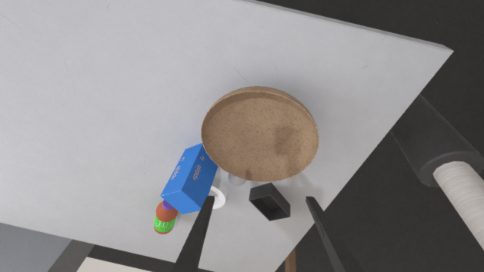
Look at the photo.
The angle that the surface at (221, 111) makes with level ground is 37 deg.
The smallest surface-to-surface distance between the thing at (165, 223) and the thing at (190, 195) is 5.7 inches.
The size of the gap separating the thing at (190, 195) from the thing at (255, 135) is 1.2 inches.
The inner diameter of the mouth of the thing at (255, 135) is 7.2 inches.
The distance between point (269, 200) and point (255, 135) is 8.0 inches.
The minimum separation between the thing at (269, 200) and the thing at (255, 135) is 2.5 inches.
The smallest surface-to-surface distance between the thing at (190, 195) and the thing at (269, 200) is 4.1 inches.
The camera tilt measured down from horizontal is 50 deg.
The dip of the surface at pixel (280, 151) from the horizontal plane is 30 deg.
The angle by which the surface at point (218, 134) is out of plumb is 49 deg.
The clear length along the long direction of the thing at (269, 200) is 3.5 inches.
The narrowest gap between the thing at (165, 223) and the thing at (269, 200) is 7.9 inches.
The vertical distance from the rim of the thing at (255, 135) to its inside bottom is 1.9 inches.
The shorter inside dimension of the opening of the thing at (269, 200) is 2.0 inches.
